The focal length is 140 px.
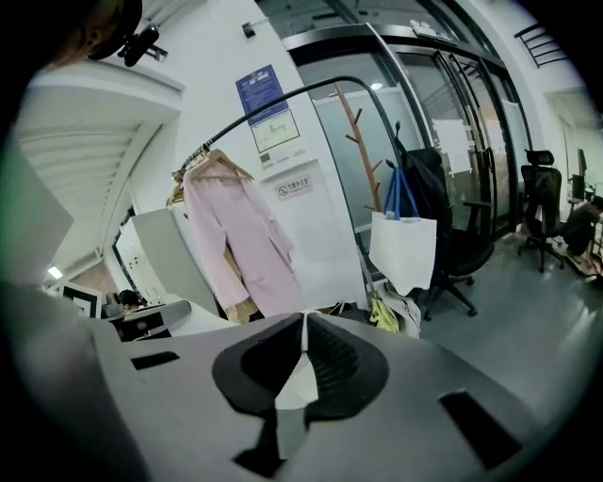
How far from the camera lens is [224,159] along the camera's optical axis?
572mm

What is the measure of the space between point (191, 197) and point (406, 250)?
76.3cm

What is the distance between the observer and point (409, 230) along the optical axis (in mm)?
425

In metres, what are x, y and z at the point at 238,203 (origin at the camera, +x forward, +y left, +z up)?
(0.624, 0.318, 0.192)

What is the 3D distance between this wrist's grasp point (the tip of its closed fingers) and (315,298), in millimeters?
1233

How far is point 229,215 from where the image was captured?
522 mm

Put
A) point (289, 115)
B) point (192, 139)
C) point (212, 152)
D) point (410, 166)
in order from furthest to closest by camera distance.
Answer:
point (192, 139)
point (289, 115)
point (212, 152)
point (410, 166)

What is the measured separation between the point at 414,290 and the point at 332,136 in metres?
1.286

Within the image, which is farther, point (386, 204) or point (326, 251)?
point (326, 251)

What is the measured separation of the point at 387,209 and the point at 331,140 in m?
0.911

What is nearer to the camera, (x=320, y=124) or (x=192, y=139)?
(x=320, y=124)

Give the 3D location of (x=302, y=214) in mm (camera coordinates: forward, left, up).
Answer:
(1001, 22, 215)

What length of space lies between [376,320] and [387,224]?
49.3 centimetres

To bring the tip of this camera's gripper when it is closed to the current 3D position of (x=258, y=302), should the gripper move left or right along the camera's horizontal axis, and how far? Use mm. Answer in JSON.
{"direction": "left", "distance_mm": 198}

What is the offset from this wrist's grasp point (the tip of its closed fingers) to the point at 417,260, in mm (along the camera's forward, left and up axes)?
(315, -398, -3)

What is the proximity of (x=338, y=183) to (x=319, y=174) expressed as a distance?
13.7 centimetres

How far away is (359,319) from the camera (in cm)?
75.4

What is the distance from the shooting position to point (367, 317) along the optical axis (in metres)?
0.730

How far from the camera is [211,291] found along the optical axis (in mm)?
1395

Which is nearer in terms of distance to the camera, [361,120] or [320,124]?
[320,124]

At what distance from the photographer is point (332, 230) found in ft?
3.318

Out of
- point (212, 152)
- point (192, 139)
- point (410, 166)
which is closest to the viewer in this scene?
point (410, 166)

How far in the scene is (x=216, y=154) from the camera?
0.517 m

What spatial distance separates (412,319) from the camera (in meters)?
0.545

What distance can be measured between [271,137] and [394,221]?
89.7 centimetres

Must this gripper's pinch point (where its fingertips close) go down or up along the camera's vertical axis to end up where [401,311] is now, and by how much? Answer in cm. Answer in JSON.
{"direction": "down", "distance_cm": 26.5}

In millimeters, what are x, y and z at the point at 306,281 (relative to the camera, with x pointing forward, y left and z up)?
(1194, -6, -316)
